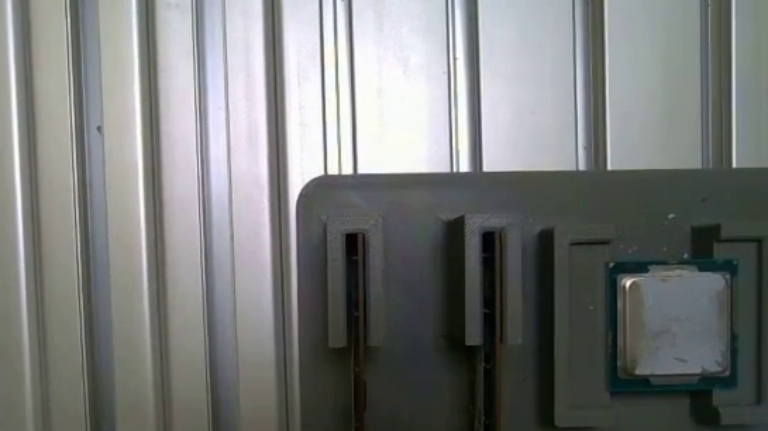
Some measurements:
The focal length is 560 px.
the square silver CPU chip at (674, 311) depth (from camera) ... 15.4 cm.
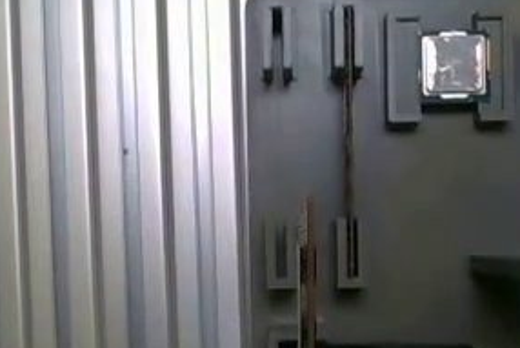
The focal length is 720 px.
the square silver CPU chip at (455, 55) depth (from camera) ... 36.3 cm.
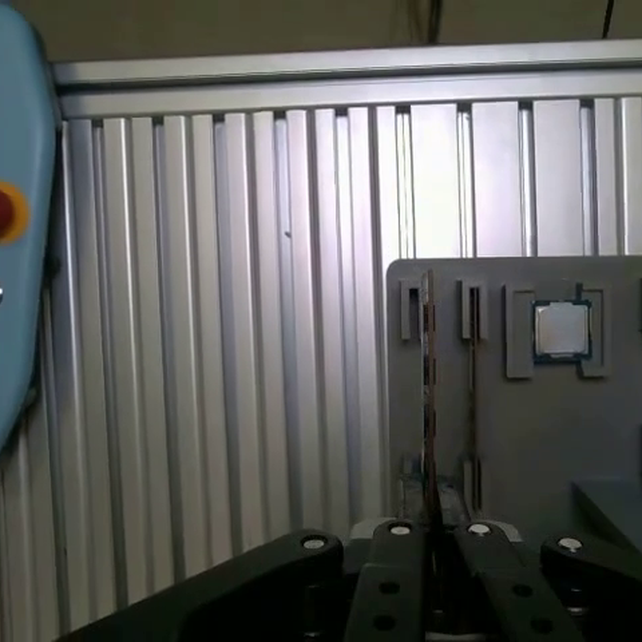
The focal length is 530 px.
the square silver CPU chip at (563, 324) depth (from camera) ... 32.0 cm.
